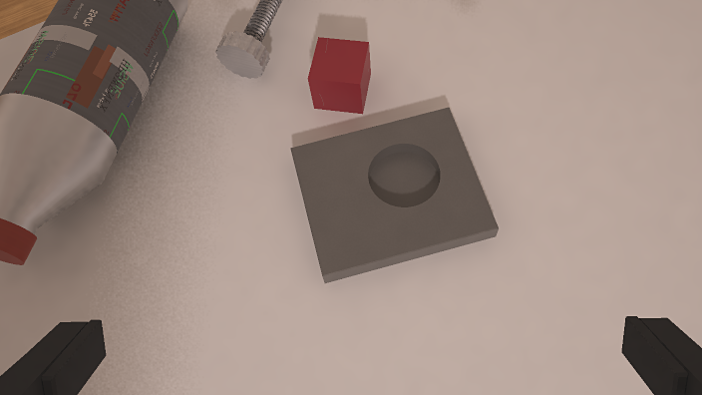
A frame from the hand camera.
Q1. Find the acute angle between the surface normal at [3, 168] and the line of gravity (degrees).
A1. Approx. 27 deg

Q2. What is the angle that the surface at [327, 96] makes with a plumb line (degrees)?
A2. Approx. 0 deg

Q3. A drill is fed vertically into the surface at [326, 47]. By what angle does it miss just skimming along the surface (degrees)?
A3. Approx. 90 deg

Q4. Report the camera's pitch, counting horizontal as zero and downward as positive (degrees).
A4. Approx. 64 deg

